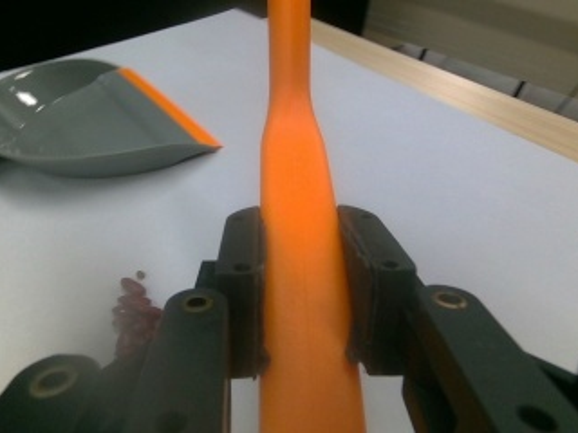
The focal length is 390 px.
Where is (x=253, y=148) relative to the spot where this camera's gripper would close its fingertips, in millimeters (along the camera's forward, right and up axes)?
(192, -29, 59)

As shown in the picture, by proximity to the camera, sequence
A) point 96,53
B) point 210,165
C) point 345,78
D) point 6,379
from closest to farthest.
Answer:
point 6,379 < point 210,165 < point 345,78 < point 96,53

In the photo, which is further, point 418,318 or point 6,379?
point 6,379

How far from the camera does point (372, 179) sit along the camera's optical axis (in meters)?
0.282

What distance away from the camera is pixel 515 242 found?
0.244 meters

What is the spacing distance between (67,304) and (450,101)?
14.82 inches

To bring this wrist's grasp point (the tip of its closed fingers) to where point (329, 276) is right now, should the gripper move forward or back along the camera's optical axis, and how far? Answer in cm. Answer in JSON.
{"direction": "back", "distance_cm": 2.5}

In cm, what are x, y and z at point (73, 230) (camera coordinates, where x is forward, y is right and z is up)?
(23.9, -13.7, -0.9)

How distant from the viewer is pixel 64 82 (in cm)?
35.3

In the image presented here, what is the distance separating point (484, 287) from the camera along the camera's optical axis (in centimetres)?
22.0

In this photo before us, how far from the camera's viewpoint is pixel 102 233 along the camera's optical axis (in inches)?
9.35

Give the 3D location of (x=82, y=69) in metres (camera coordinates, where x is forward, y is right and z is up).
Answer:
(0.364, -0.200, 0.142)

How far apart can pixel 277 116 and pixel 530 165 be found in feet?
0.850

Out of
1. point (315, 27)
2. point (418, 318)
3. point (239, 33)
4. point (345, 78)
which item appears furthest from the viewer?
point (315, 27)

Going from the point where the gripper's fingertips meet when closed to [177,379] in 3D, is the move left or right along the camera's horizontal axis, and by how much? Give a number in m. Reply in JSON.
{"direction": "left", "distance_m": 0.016}

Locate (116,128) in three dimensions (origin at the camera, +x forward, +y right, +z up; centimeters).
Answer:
(31.7, -14.4, 7.3)

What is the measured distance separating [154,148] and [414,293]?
0.745 feet

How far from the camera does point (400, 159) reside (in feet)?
0.980

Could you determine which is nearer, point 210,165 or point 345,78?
point 210,165

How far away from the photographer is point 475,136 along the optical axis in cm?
32.3

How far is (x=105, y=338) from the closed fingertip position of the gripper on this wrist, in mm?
132

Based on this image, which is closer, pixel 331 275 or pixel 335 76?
pixel 331 275

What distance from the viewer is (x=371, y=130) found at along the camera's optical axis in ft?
1.068

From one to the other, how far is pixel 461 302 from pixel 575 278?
0.201 meters

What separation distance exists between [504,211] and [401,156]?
0.262 ft

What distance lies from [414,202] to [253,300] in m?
0.212

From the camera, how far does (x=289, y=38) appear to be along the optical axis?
0.110 meters
